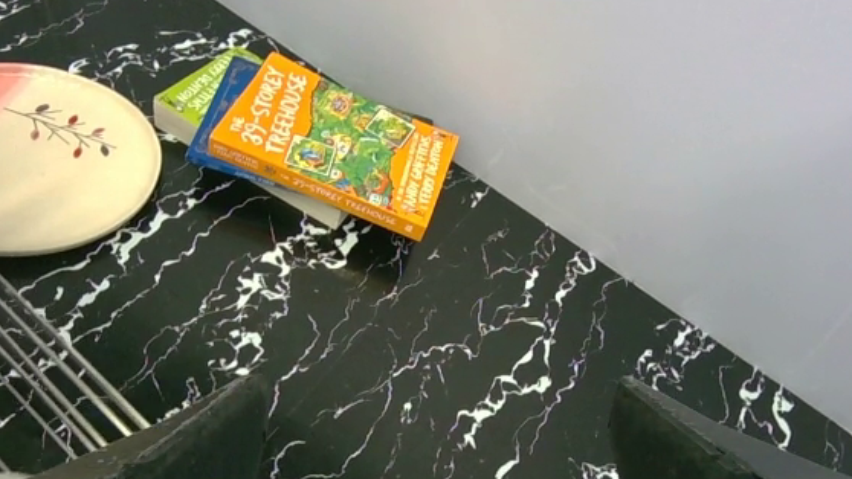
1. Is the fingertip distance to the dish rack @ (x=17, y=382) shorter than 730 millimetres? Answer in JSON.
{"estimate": true}
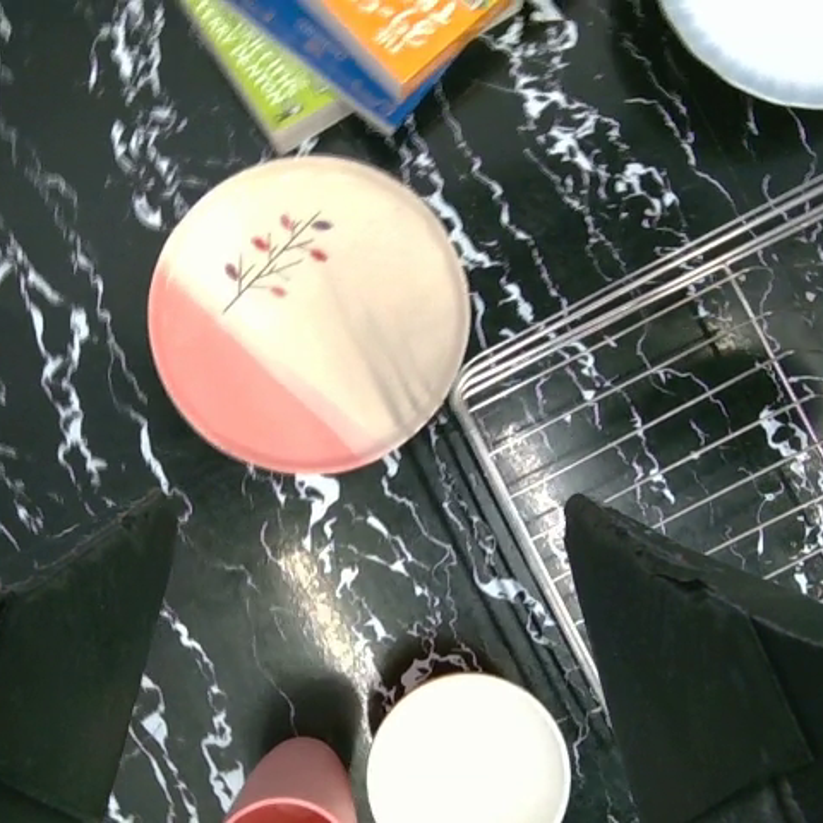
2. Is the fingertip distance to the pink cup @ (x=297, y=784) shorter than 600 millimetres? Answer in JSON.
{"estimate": true}
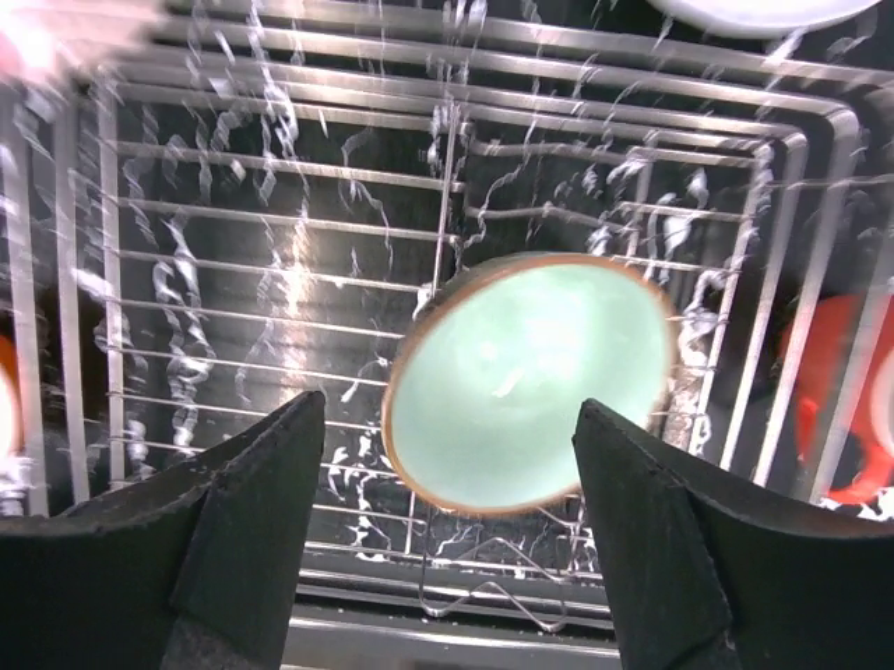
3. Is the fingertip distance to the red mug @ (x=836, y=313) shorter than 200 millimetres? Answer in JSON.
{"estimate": false}
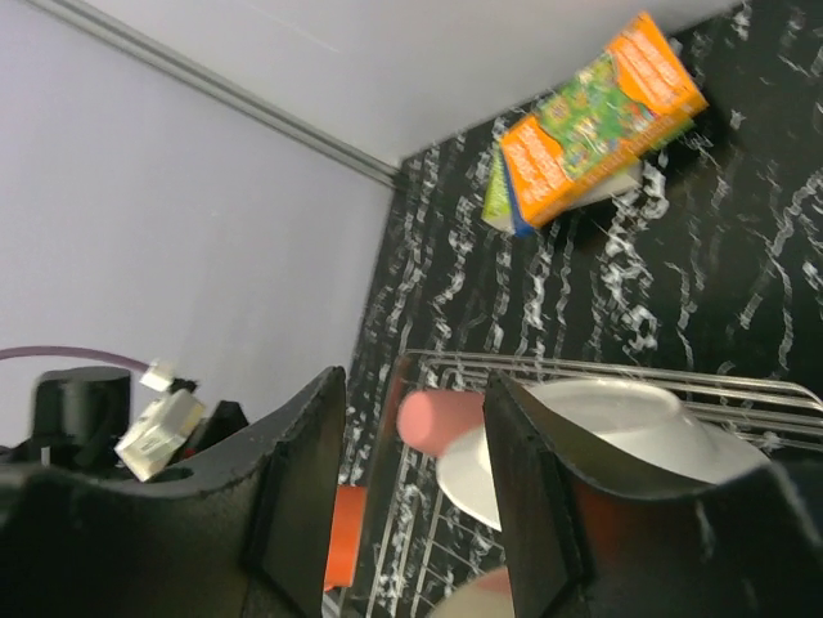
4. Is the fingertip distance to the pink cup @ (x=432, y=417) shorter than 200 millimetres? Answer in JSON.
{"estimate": false}
